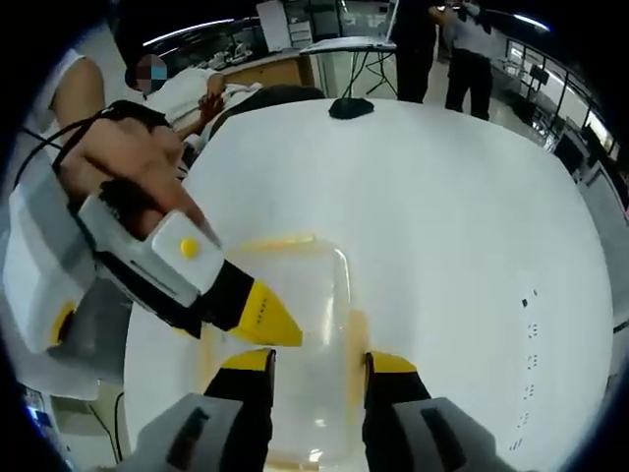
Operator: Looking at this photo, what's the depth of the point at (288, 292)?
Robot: 8.5 in
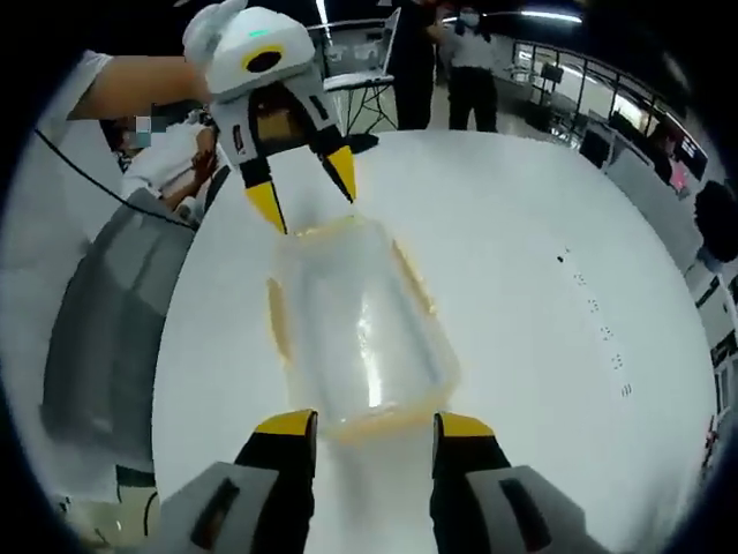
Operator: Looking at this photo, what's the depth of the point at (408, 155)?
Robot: 17.5 in
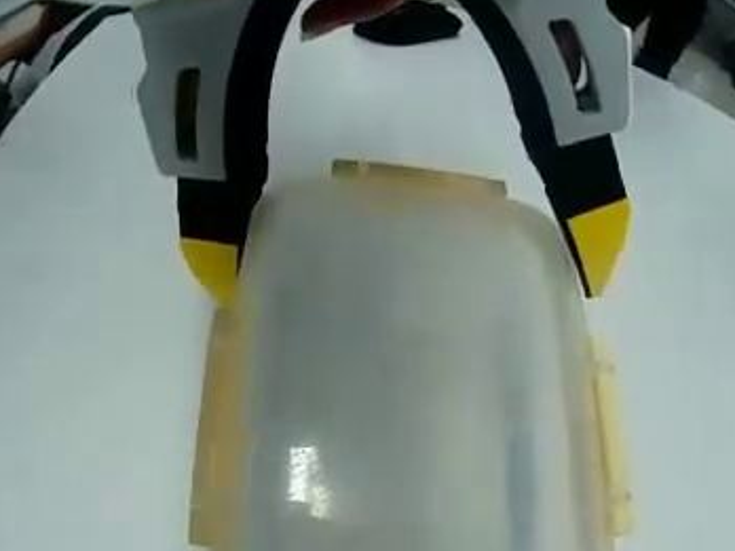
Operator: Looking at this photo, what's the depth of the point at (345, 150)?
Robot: 10.3 in
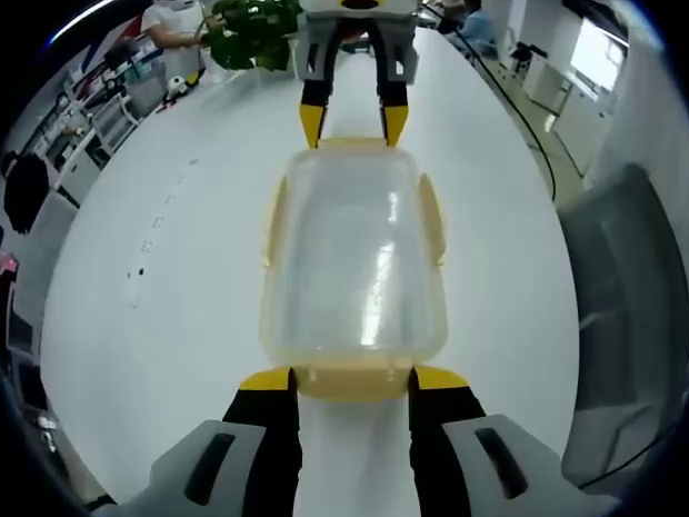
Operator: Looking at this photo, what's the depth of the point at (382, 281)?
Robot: 6.4 in
